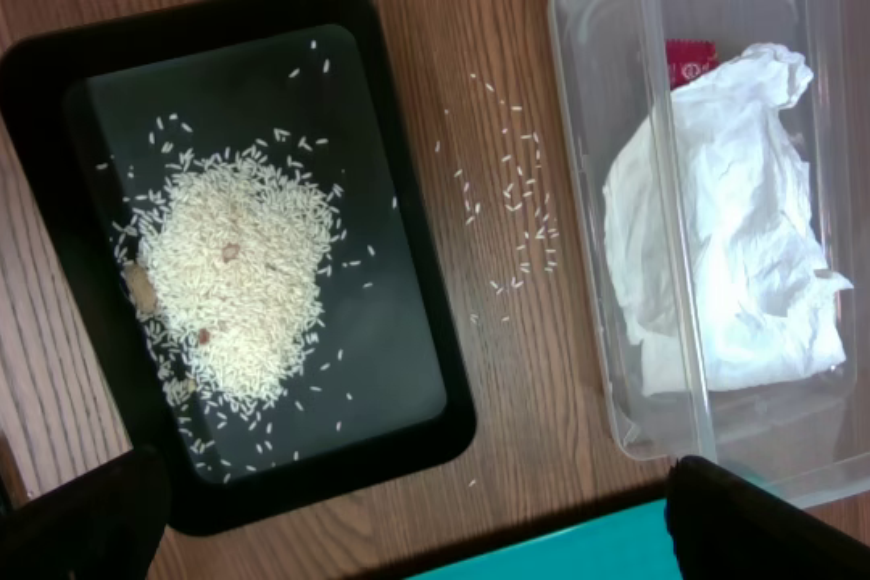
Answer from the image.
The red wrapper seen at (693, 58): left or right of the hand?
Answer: Right for the red wrapper seen at (693, 58).
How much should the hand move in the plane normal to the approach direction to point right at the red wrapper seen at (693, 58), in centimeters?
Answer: The gripper should go 15.2 cm right and 6.2 cm up.
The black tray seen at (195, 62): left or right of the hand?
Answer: Left for the black tray seen at (195, 62).
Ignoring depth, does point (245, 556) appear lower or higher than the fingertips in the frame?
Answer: In the frame, point (245, 556) appears lower than the fingertips.
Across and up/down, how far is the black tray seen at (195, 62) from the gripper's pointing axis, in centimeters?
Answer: In the gripper frame, pointing the fingers straight at the black tray seen at (195, 62) calls for a shift of 12.5 cm left and 6.0 cm up.
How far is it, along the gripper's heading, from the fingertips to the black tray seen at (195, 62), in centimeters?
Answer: Around 24.4 cm forward.
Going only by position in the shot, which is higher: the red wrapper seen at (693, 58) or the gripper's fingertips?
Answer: In the shot, the red wrapper seen at (693, 58) appears higher than the gripper's fingertips.
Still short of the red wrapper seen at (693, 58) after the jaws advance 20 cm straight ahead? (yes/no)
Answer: Yes
